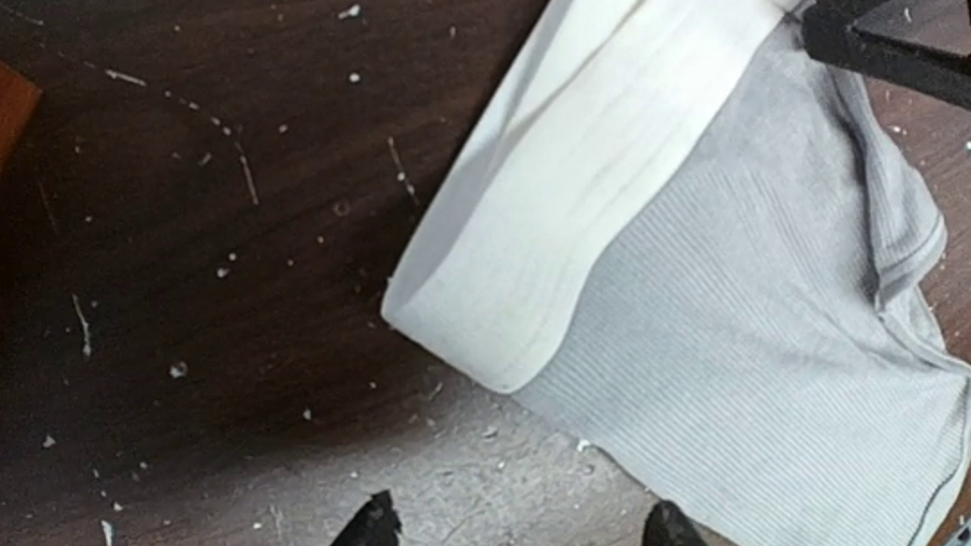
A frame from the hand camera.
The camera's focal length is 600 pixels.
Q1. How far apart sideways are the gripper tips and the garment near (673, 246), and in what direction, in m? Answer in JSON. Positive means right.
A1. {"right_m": 0.041}

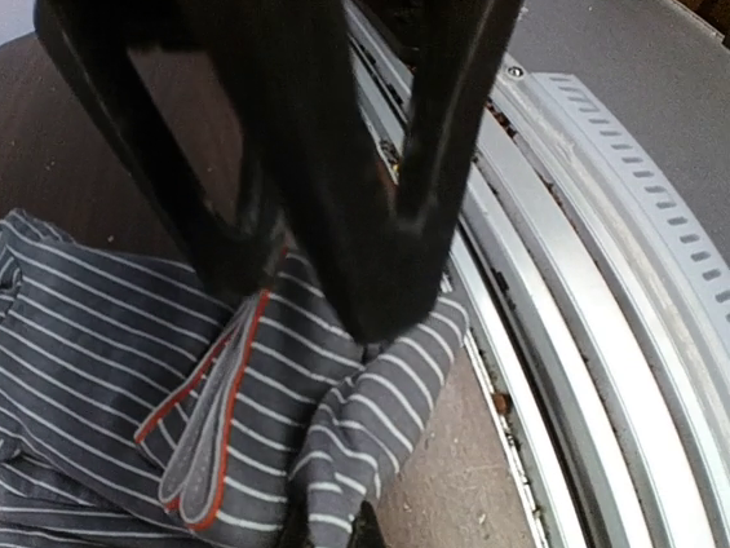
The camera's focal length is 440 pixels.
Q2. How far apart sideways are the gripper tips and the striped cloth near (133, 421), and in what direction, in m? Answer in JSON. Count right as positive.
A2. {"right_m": -0.062}

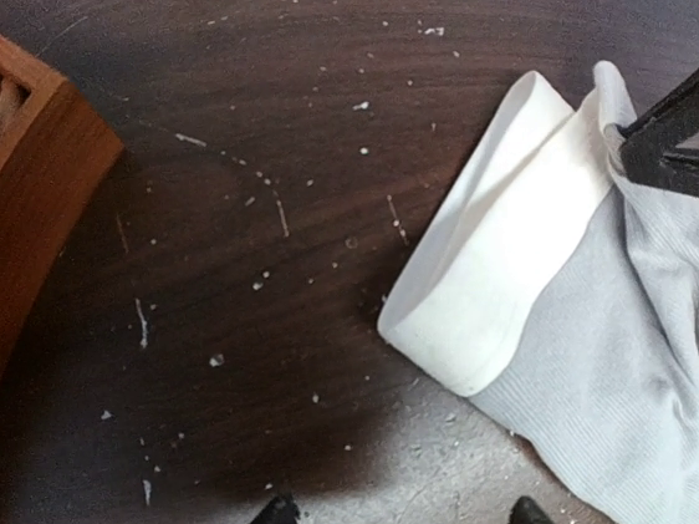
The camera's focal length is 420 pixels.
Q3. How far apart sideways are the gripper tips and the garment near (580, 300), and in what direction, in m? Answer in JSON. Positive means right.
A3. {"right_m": 0.067}

